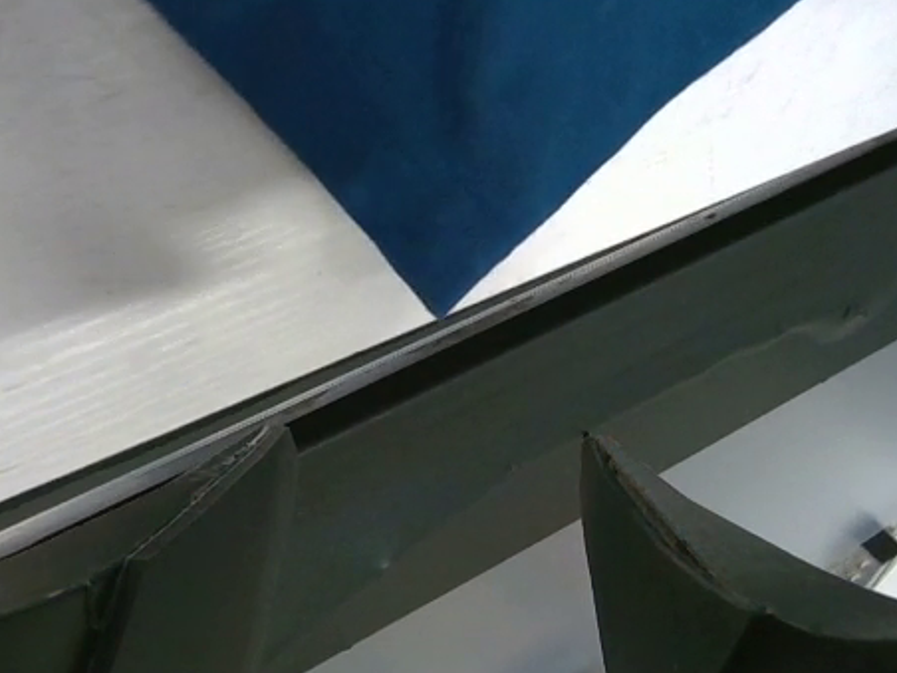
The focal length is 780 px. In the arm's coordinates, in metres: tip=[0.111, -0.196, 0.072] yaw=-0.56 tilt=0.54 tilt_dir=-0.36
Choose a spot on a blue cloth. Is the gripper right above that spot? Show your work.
Blue cloth: pixel (453, 42)
Going straight down, the gripper lands at: (314, 278)
Gap right in the image ≈ 0.036 m
Gap up in the image ≈ 0.051 m
Image right, in the arm's axes = (cos(yaw), sin(yaw)) = (cos(-0.56), sin(-0.56)) = (0.847, -0.531)
Image up, in the arm's axes = (-sin(yaw), cos(yaw)) = (0.531, 0.847)
Move = gap right × image right + gap up × image up = 0.036 × (0.847, -0.531) + 0.051 × (0.531, 0.847) = (0.058, 0.024) m
New position = tip + move = (0.111, -0.196) + (0.058, 0.024) = (0.169, -0.172) m
Distance to move = √(0.058² + 0.024²) = 0.063 m
Lined up (within 0.02 m)? 0.063 ≥ 0.02, so no
